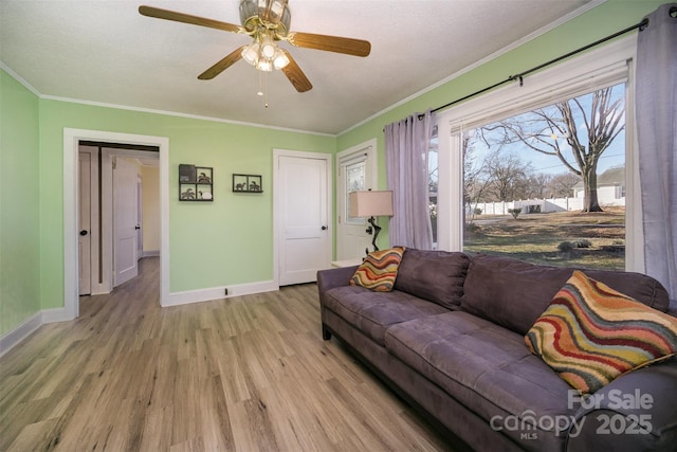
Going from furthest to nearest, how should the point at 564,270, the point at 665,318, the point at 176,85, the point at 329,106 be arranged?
the point at 329,106
the point at 176,85
the point at 564,270
the point at 665,318

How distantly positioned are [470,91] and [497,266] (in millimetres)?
1602

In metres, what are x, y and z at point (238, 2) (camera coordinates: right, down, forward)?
(-0.62, -1.38, 1.66)

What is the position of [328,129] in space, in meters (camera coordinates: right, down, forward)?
(-0.16, -1.53, 4.26)

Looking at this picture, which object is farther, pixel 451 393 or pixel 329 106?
pixel 329 106

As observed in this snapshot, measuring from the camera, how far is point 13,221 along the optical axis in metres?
2.49

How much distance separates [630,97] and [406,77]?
1.63m

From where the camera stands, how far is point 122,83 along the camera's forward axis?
267cm

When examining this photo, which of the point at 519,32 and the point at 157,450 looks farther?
the point at 519,32

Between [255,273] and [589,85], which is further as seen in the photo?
[255,273]

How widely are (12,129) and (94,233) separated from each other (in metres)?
1.90

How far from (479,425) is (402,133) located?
8.56 ft

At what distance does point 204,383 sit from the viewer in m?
1.88

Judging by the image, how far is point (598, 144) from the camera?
1.77 meters

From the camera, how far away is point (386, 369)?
1.68 m

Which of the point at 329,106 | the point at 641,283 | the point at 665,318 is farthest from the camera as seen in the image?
the point at 329,106

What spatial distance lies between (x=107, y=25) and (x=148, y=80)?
825 mm

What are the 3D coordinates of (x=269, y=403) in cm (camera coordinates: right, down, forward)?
(-43, 111, 168)

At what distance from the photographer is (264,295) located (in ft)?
12.7

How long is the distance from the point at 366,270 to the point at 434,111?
1.74 meters

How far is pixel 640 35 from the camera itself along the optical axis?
4.80ft

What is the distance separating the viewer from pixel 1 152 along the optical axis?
91.0 inches

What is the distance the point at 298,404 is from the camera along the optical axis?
167 centimetres
